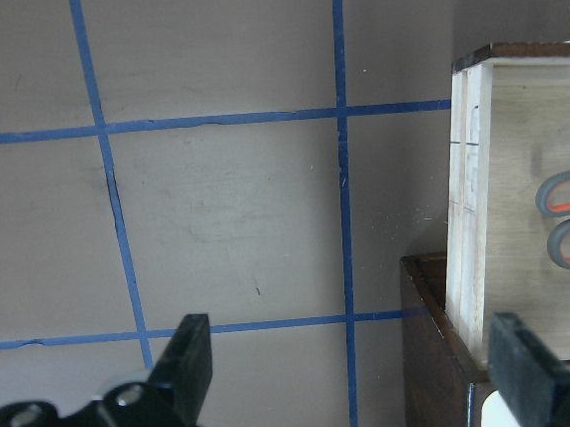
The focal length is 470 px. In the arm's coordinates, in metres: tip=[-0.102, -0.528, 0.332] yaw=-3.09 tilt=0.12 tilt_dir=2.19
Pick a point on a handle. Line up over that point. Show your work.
Handle: at (555, 211)
Where the gripper would land: (314, 146)
Offset right in the image ~ 0.194 m
Offset up in the image ~ -0.038 m
Image right, in the arm's axes = (cos(yaw), sin(yaw)) = (cos(-3.09), sin(-3.09)) = (-0.999, -0.052)
Image up, in the arm's axes = (-sin(yaw), cos(yaw)) = (0.052, -0.999)
Move = offset right * image right + offset up * image up = 0.194 * (-0.999, -0.052) + (-0.038) * (0.052, -0.999) = (-0.196, 0.028) m
New position = tip + move = (-0.102, -0.528) + (-0.196, 0.028) = (-0.298, -0.500) m
Distance to move = sqrt((-0.196)**2 + 0.028**2) = 0.198 m
Lined up before moving (within 0.02 m)? 0.198 >= 0.02, so no
